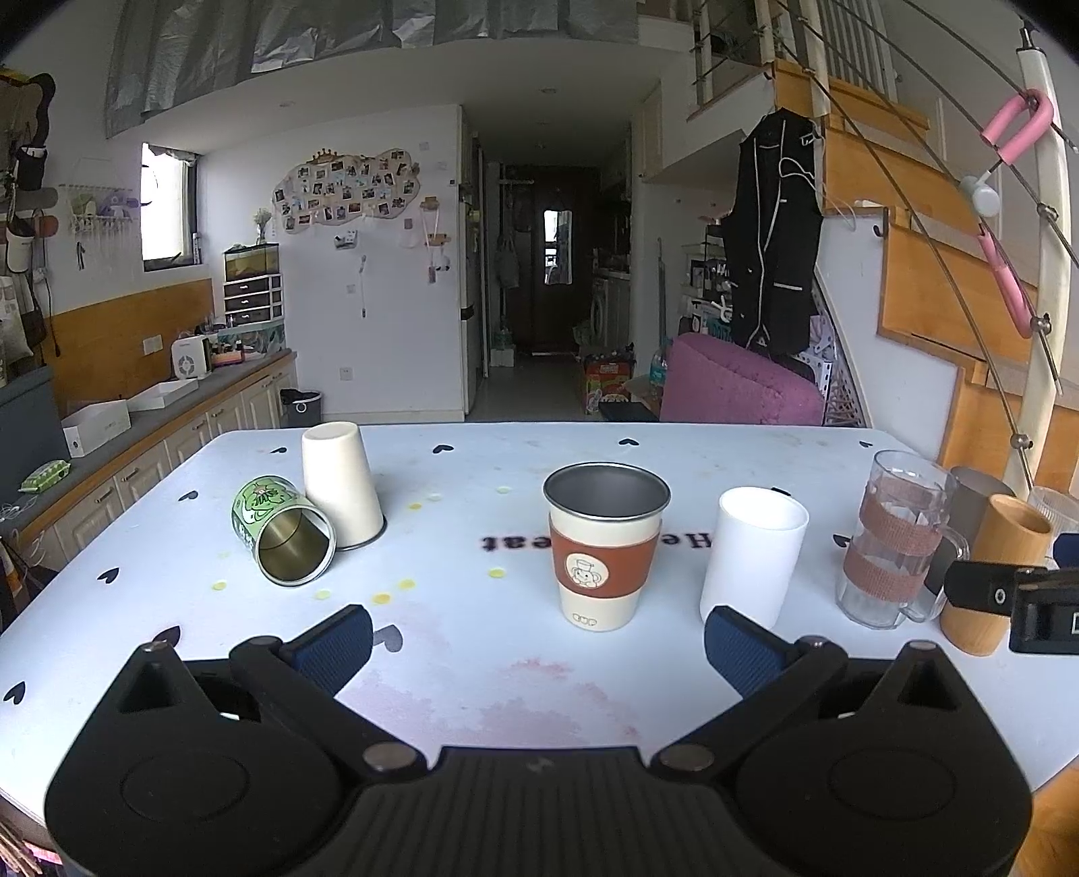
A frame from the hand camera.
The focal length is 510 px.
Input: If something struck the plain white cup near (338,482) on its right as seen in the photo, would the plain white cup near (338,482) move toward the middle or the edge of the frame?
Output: the edge
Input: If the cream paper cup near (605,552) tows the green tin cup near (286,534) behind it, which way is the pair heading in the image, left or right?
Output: right
